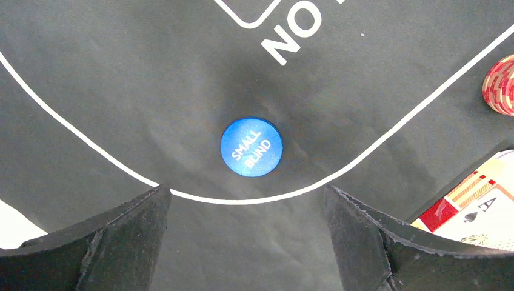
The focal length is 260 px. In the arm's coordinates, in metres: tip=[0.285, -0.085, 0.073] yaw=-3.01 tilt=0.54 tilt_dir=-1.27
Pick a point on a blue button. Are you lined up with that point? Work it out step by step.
Blue button: at (252, 145)
Going straight down, the gripper lands at: (257, 154)
Gap right in the picture ≈ -0.005 m
Gap up in the picture ≈ 0.008 m
Picture right, in the arm's axes = (cos(yaw), sin(yaw)) = (cos(-3.01), sin(-3.01)) = (-0.991, -0.131)
Picture up, in the arm's axes = (-sin(yaw), cos(yaw)) = (0.131, -0.991)
Move = gap right × picture right + gap up × picture up = -0.005 × (-0.991, -0.131) + 0.008 × (0.131, -0.991) = (0.006, -0.007) m
New position = tip + move = (0.285, -0.085) + (0.006, -0.007) = (0.291, -0.092) m
Distance to move = √(0.006² + (-0.007)²) = 0.009 m
Lined up (within 0.02 m)? 0.009 < 0.02, so yes
